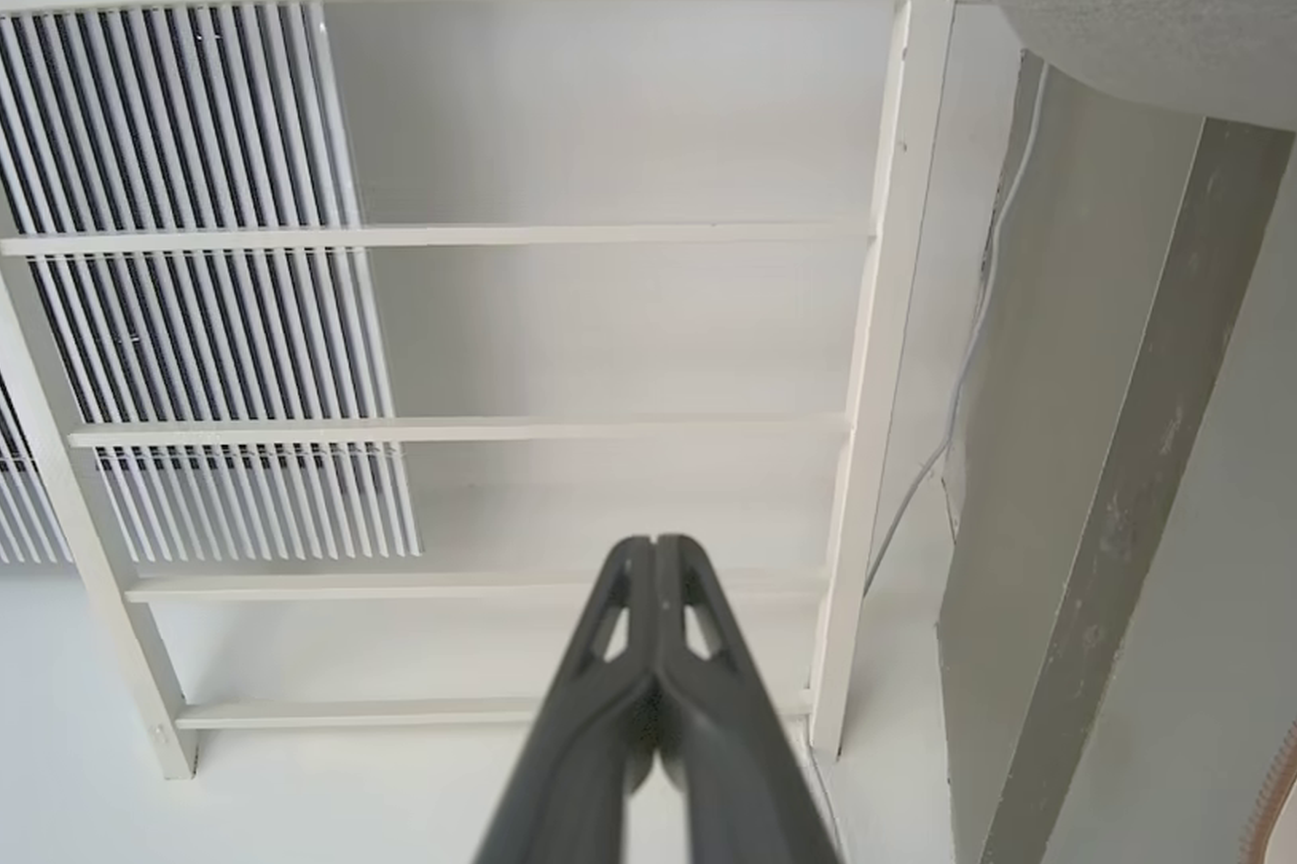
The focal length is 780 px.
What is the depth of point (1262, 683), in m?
0.587
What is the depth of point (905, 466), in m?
1.069
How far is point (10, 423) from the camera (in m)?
0.974
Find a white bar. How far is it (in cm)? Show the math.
Position in the image: (464, 429)
Endpoints: (69, 435), (846, 423)
Apparent size = sqrt((846 - 69)^2 + (435 - 423)^2) = 777 px
Actual size ≈ 80.4 cm
Distance = focal length * actual size / apparent size = 780 * 80.4 / 777 = 80.7 cm
